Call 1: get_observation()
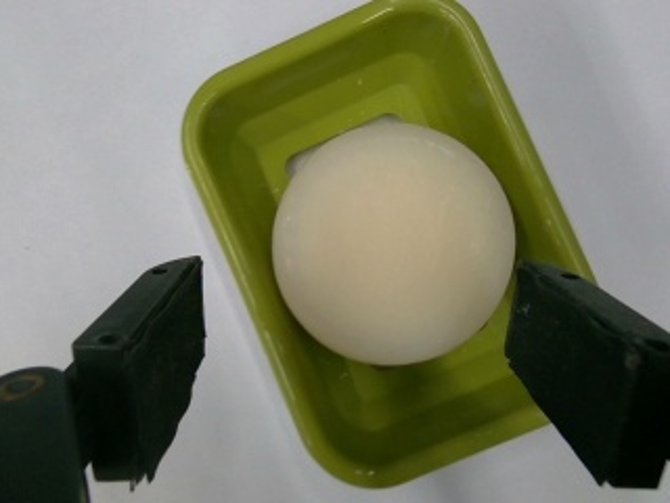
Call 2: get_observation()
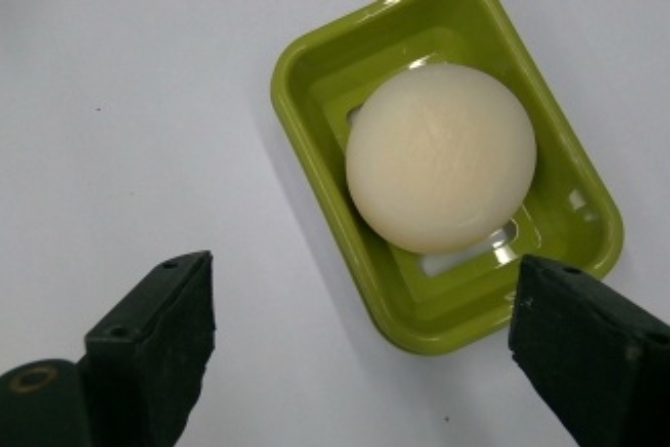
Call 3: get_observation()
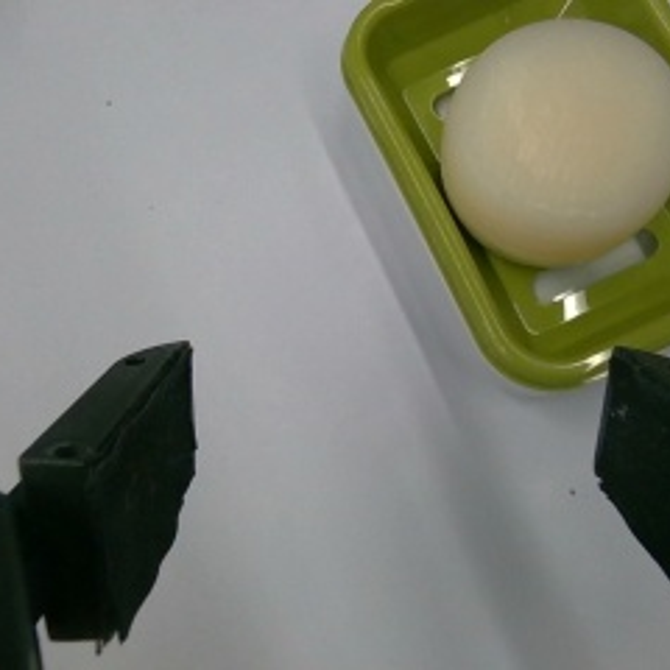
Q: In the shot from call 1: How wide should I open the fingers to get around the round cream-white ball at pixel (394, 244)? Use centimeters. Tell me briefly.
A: Probably around 6.3 centimetres.
